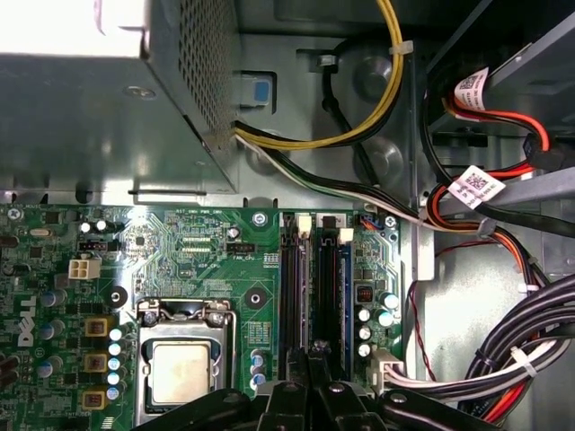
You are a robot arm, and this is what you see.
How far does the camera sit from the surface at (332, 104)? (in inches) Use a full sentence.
The surface at (332, 104) appears at a camera distance of 8.4in.

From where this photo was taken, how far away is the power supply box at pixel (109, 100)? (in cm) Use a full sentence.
From the viewpoint of this photo, the power supply box at pixel (109, 100) is 7.4cm away.

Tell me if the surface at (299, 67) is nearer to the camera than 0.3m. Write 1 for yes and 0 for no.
1

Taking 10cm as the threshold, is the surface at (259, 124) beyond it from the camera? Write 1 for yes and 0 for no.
1

